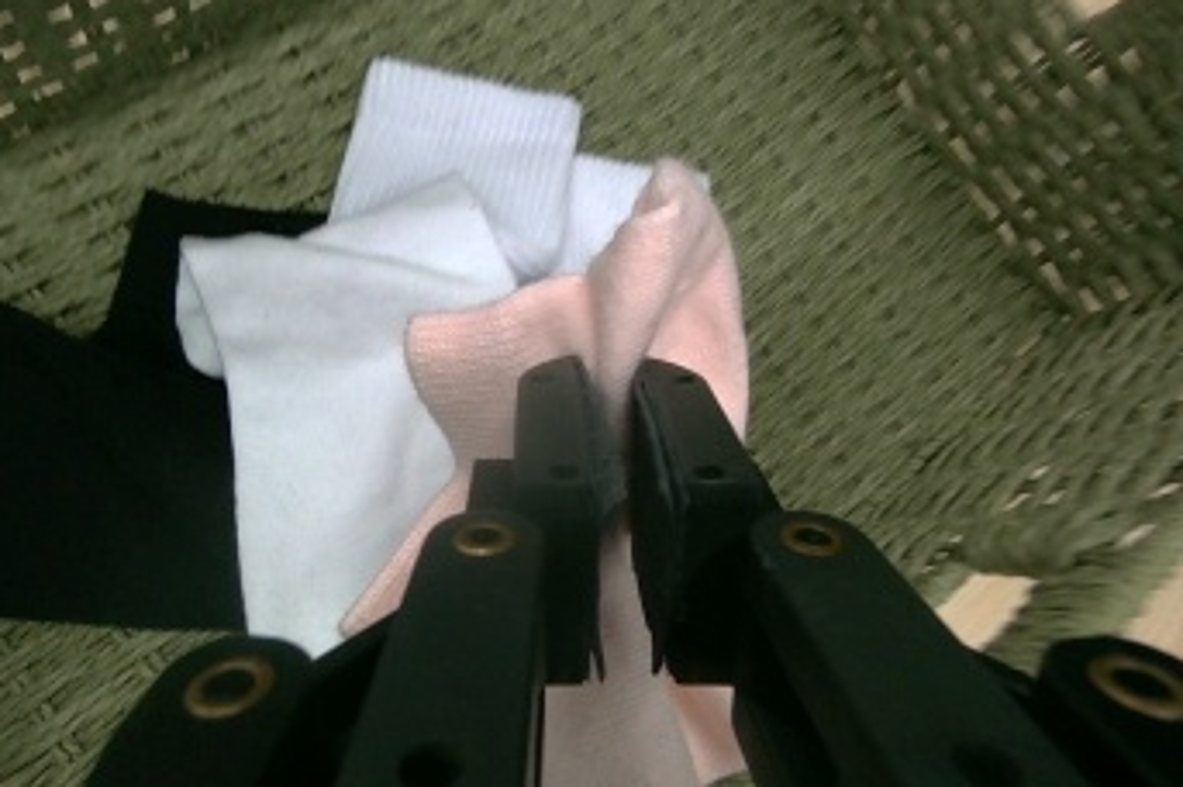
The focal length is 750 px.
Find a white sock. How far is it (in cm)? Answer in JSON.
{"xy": [481, 129], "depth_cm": 23.7}
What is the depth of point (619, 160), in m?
0.26
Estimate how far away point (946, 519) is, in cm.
20.3
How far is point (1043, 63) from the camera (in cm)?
24.0
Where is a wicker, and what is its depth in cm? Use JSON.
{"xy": [1008, 409], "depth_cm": 24.6}
